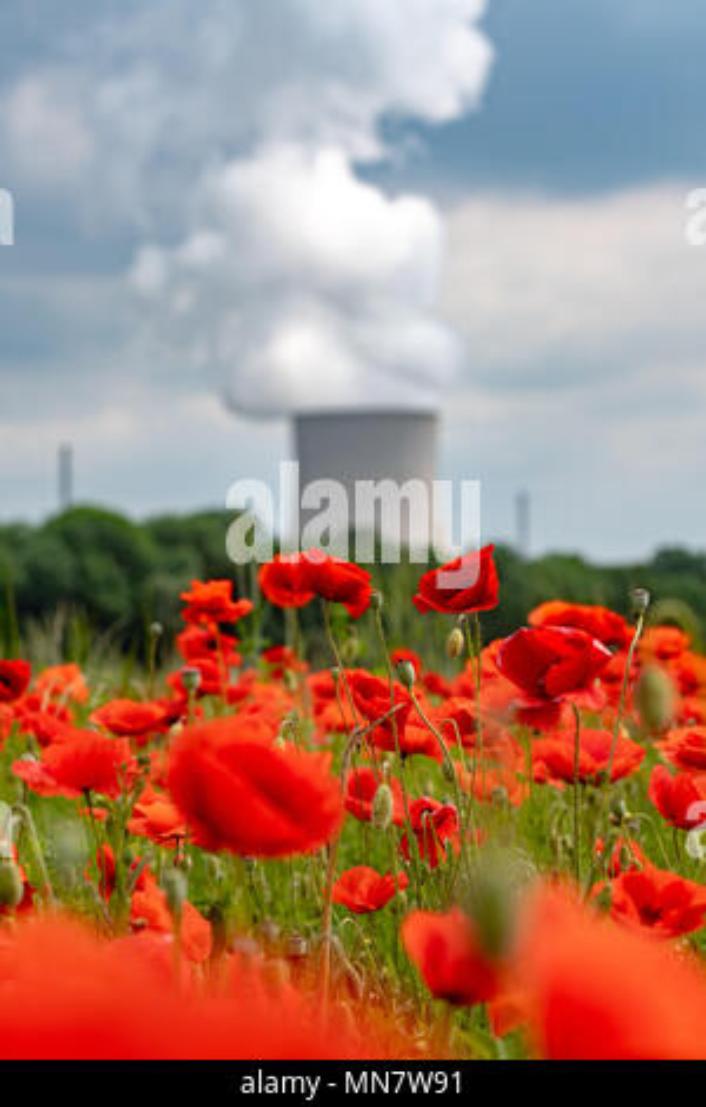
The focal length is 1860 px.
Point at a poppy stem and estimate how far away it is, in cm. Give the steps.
Pixel: (398, 754)
Edge pixels: (377, 604), (420, 903)
Apparent size = √((420 - 377)² + (903 - 604)²) = 302 px
Actual size ≈ 19.1 cm
Depth = focal length · actual size / apparent size = 1860 · 19.1 / 302 = 117.6 cm
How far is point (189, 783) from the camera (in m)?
0.723
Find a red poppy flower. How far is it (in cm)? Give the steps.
Pixel: (252, 792)
Edge pixels: (170, 759), (337, 825)
Apparent size = √((337 - 170)² + (825 - 759)²) = 180 px
Actual size ≈ 7.0 cm
Depth = focal length · actual size / apparent size = 1860 · 7.0 / 180 = 72.3 cm
